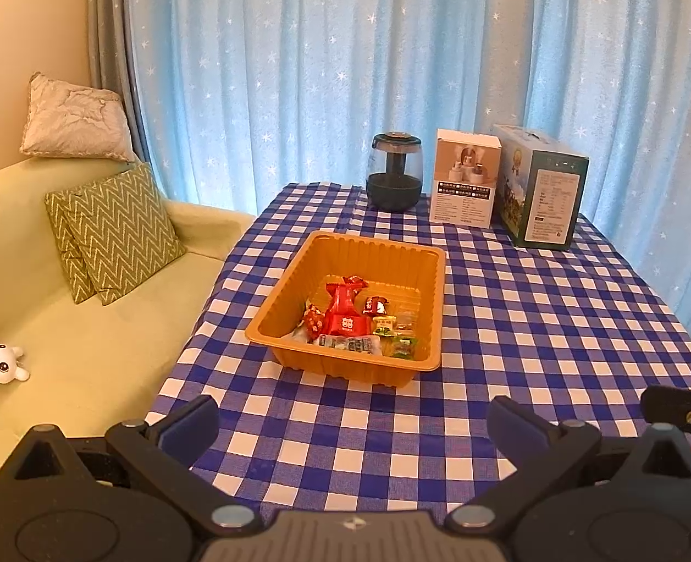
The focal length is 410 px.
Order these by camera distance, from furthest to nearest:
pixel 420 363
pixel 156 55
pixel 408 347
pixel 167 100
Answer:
1. pixel 167 100
2. pixel 156 55
3. pixel 408 347
4. pixel 420 363

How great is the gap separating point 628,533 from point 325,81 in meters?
1.221

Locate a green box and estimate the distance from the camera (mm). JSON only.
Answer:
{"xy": [543, 193], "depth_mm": 705}

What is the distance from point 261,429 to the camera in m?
0.406

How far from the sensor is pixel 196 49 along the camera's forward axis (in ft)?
3.831

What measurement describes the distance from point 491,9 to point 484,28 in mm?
60

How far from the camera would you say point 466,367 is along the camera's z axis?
1.613 ft

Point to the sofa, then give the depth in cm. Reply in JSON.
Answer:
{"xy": [62, 347], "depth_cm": 94.5}

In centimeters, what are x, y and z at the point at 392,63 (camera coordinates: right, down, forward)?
(12.2, -58.5, 98.7)

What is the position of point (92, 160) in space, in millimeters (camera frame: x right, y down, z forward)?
(-868, -422, 1168)

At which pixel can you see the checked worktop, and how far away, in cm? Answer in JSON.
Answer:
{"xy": [557, 336], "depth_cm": 54.0}

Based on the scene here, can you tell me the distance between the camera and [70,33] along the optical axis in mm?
1148

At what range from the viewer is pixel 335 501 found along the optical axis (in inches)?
13.29

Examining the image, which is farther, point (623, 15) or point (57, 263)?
point (57, 263)

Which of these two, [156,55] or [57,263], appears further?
[156,55]

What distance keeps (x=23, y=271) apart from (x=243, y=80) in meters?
0.929

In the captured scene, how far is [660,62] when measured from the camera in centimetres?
70.1

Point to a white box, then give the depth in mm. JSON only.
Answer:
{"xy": [466, 177], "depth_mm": 795}

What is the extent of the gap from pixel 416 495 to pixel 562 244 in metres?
0.625

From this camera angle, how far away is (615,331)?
1.794ft

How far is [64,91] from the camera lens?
111.2 centimetres

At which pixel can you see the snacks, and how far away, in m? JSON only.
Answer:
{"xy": [346, 320], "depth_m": 0.523}
